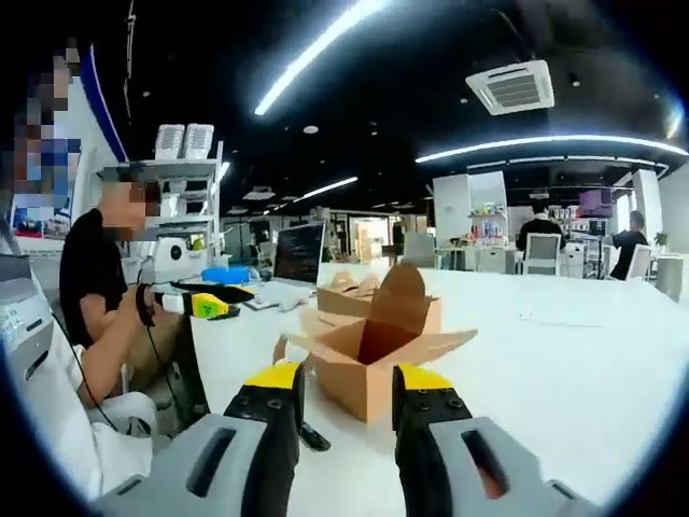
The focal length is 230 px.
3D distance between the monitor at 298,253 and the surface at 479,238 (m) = 3.5
